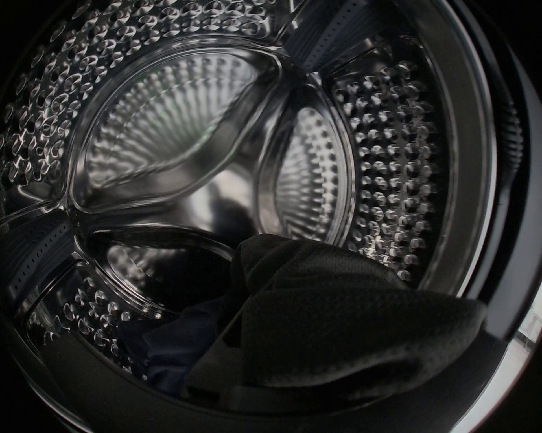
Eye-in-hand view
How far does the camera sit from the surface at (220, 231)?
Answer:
18.4cm.
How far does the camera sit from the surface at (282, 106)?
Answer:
18.0cm.
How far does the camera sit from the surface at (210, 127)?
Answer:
14.9cm.
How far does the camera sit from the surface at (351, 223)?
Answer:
27.5cm.
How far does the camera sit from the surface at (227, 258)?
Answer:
19.3cm.
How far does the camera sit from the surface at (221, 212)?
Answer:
17.7cm.
